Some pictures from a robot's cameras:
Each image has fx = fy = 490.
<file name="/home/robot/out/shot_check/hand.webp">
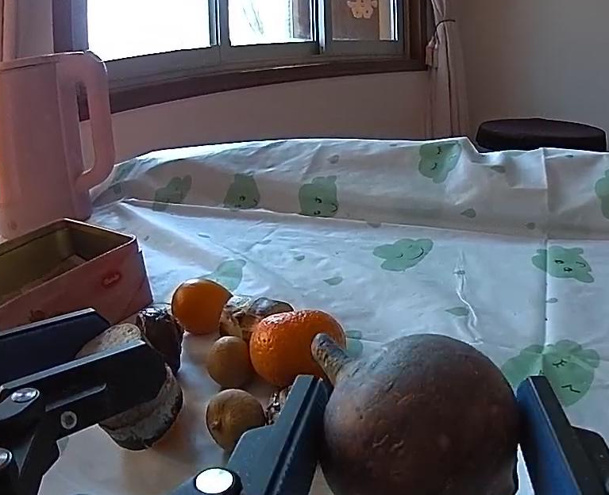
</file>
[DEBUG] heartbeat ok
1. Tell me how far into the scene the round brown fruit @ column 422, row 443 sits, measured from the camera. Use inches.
3.5in
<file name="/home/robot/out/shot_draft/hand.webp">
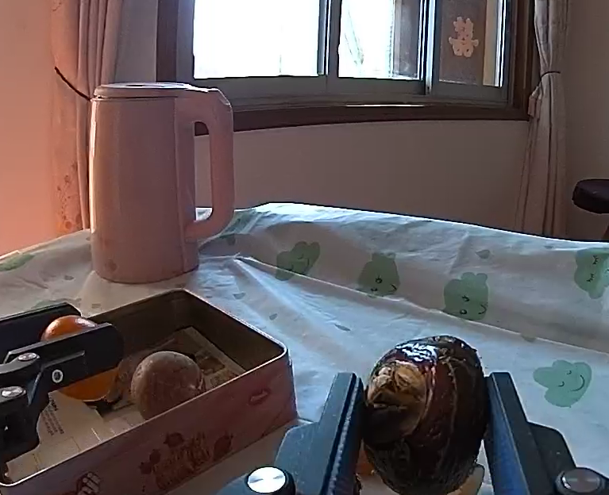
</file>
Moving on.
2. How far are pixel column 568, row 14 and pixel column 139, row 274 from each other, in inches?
92.7in
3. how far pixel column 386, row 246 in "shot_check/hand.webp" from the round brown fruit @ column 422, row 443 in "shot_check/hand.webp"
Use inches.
12.4in
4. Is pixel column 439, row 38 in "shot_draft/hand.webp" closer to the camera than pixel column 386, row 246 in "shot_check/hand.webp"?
no
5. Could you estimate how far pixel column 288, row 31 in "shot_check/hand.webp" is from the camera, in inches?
72.4in
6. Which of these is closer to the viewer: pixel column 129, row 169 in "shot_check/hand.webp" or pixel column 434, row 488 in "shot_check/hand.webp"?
pixel column 434, row 488 in "shot_check/hand.webp"
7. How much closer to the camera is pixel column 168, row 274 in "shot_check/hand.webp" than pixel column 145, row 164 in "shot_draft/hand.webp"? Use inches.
4.8in
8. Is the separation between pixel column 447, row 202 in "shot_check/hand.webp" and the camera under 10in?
no
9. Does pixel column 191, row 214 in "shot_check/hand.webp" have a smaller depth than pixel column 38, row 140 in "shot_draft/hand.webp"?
yes
